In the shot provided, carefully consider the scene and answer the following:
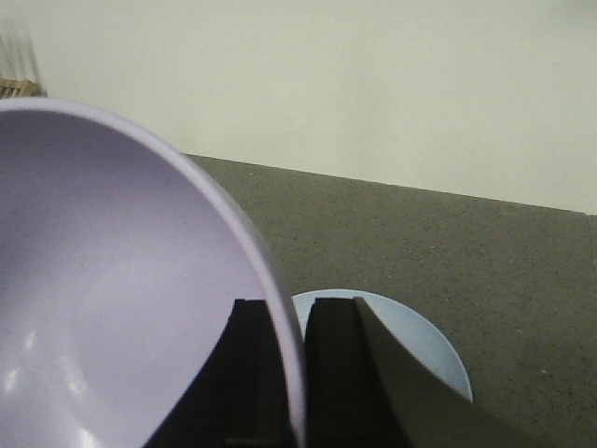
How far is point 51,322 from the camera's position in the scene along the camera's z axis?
163 mm

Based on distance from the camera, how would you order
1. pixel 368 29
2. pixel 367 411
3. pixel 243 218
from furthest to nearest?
pixel 368 29
pixel 243 218
pixel 367 411

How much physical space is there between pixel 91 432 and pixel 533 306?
1.551 feet

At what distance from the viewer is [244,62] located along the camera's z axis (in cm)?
72.8

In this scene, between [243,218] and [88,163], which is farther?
[88,163]

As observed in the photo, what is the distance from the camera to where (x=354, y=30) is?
63.1 centimetres

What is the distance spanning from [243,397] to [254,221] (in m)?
0.595

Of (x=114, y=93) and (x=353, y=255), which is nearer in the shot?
(x=353, y=255)

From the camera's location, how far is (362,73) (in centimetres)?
65.9

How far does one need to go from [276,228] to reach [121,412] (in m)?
0.498

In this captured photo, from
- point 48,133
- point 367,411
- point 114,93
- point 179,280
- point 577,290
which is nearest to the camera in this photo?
point 367,411

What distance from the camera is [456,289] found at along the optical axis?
52.8cm

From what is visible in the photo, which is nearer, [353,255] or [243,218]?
[243,218]

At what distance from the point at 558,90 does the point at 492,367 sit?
350 millimetres

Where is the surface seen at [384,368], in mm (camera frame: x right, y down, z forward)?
(15, 28, 82)

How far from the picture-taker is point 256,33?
693mm

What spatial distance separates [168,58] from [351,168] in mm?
360

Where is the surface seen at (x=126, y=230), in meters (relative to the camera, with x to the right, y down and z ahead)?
(-0.057, 0.007, 0.154)

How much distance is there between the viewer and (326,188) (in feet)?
2.417

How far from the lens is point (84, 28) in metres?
0.824

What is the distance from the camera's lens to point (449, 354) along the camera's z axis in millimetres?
423

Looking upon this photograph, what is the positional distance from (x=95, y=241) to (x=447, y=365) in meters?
0.356

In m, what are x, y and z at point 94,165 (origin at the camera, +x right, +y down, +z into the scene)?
(-0.059, -0.013, 0.135)
